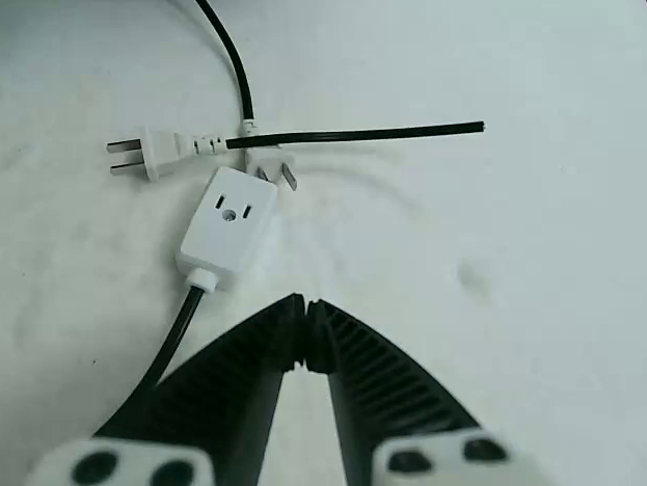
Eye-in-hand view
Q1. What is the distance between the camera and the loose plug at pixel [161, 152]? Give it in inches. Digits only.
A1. 8.2

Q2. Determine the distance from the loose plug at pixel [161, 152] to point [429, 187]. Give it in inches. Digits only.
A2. 5.3

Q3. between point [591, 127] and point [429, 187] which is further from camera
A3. point [591, 127]

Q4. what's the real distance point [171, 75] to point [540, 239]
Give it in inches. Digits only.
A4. 8.3

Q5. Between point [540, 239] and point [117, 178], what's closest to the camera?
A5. point [117, 178]

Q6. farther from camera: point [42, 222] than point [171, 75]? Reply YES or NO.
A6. NO.

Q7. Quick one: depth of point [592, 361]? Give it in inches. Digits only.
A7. 8.7

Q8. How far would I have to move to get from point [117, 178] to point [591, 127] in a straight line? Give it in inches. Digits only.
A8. 11.1

